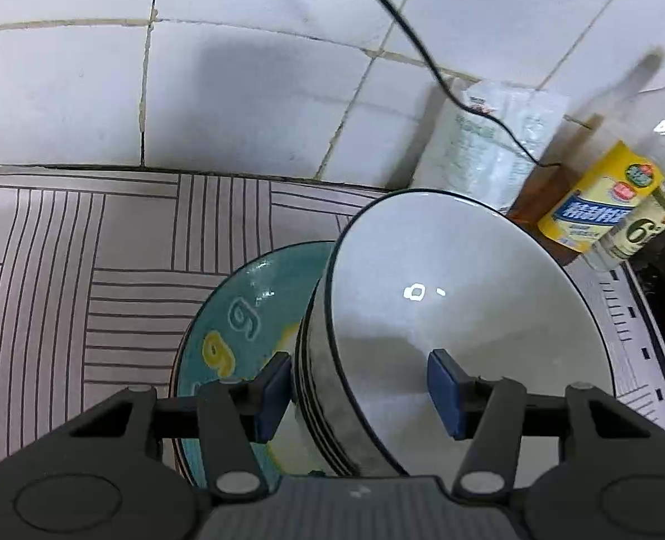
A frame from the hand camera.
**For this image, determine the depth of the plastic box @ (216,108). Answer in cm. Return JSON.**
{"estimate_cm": null}

